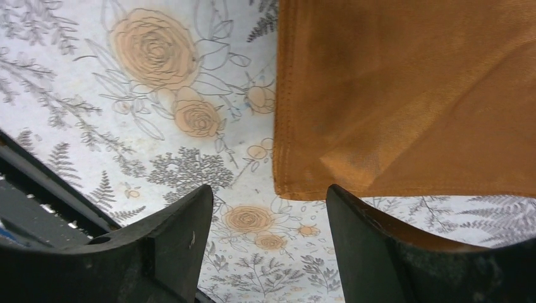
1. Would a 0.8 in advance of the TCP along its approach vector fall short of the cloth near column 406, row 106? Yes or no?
Yes
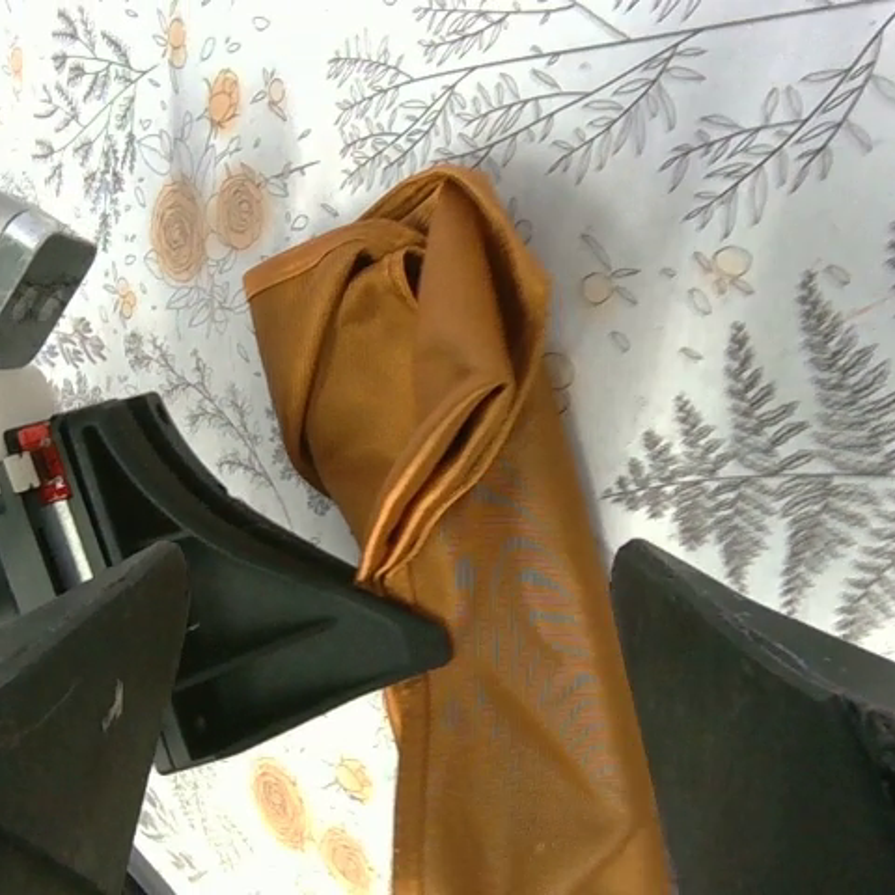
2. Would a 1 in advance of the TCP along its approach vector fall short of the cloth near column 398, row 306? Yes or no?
Yes
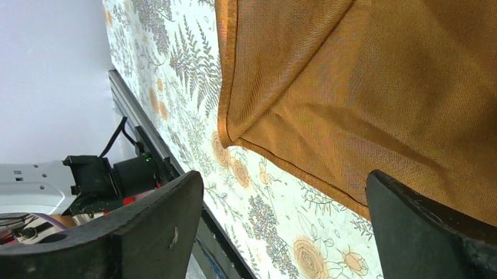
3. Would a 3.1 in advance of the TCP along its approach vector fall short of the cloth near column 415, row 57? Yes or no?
No
